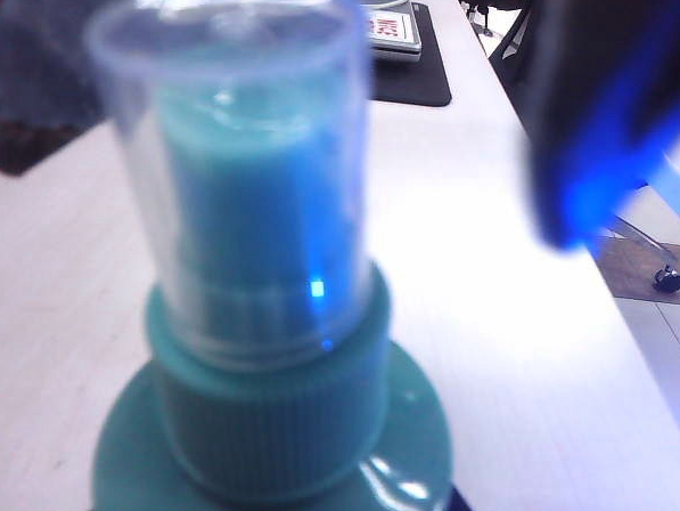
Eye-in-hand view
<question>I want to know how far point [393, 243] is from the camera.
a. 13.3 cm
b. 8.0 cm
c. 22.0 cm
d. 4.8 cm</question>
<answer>c.</answer>
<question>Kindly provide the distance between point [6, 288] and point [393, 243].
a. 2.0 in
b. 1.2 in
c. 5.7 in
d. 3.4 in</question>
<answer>c.</answer>
